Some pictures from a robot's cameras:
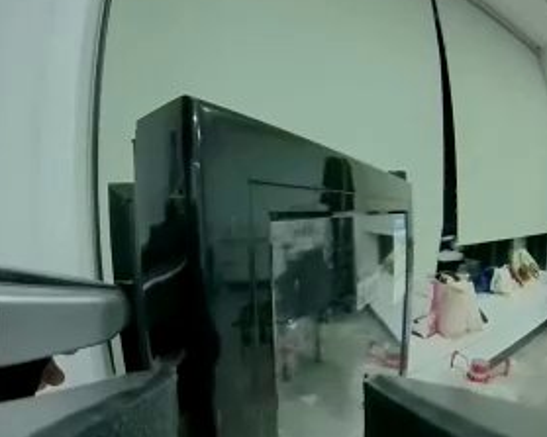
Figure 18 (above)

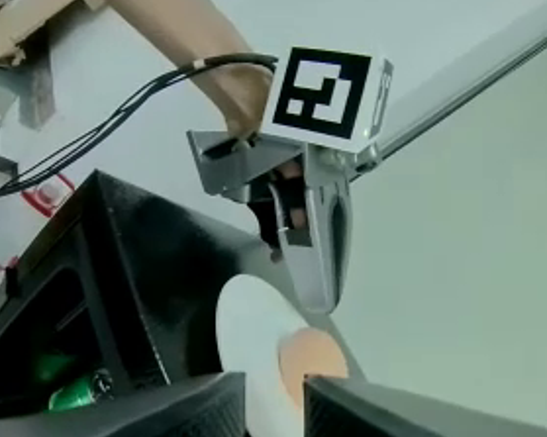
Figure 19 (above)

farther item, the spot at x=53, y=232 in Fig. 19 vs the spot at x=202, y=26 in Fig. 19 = spot at x=202, y=26 in Fig. 19
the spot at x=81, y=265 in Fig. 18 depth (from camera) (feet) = 2.3
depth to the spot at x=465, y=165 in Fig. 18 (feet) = 5.1
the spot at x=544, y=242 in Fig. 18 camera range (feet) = 7.4
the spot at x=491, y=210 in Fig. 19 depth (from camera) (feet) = 2.1
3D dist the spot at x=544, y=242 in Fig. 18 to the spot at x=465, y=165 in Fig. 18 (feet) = 5.6
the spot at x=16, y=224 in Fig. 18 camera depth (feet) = 2.1
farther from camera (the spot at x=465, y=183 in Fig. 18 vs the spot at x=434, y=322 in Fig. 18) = spot at x=465, y=183 in Fig. 18
